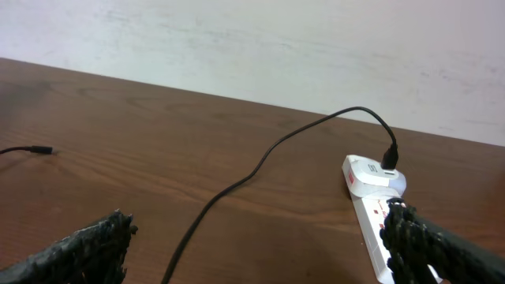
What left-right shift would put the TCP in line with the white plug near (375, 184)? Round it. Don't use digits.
right fifteen centimetres
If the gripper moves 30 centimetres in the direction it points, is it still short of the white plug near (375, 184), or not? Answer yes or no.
no
